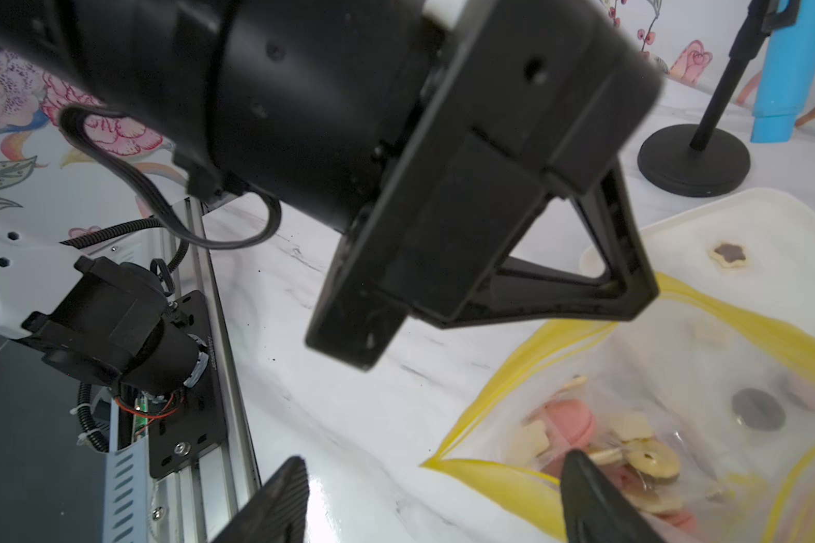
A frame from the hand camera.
<question>which way to nudge the arm for the ziploc bag at (769, 397), left or right
Answer in JSON.</question>
<answer>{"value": "right"}</answer>
<question>How far ahead of the fingertips is the ziploc bag at (769, 397), measured along the gripper's pointing direction? Give it in mm. Answer in JSON.</question>
<answer>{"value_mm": 144}</answer>
